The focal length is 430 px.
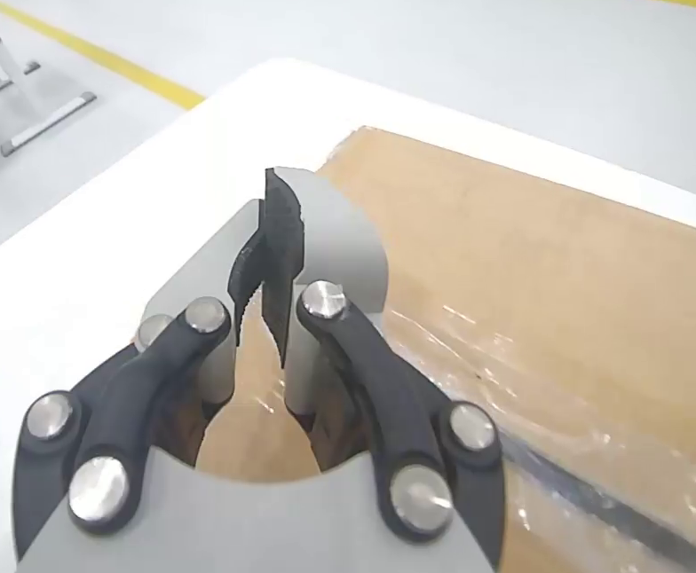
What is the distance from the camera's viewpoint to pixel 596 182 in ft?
1.324

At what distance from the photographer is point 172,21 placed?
1926 mm

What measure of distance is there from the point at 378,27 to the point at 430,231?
1.827m

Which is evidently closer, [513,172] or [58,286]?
[513,172]

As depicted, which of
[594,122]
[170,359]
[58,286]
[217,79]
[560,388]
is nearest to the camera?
[170,359]

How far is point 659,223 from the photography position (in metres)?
0.189

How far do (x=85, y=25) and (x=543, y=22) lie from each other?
242.1 cm

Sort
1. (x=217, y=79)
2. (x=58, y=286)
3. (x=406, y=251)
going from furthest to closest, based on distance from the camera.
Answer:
(x=217, y=79) → (x=58, y=286) → (x=406, y=251)

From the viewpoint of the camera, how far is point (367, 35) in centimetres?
166.0

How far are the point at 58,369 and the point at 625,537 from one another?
1.314 ft

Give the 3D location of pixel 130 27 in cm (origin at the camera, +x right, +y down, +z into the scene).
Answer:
(-118.6, -140.2, 195.9)

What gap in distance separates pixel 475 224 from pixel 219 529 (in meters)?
0.166

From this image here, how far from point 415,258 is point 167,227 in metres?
0.330

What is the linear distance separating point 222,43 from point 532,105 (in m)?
1.341

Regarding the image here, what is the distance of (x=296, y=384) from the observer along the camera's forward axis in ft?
0.323

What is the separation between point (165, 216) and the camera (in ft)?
1.440

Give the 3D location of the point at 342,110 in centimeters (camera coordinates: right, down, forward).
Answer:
(-0.7, -21.3, 50.1)

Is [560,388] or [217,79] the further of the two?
[217,79]

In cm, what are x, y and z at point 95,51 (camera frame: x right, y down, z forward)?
(-132.2, -121.0, 186.1)

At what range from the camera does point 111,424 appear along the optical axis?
0.214 feet

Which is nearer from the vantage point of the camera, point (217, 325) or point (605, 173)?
point (217, 325)

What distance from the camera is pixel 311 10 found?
1820 mm

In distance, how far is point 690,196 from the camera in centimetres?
38.4
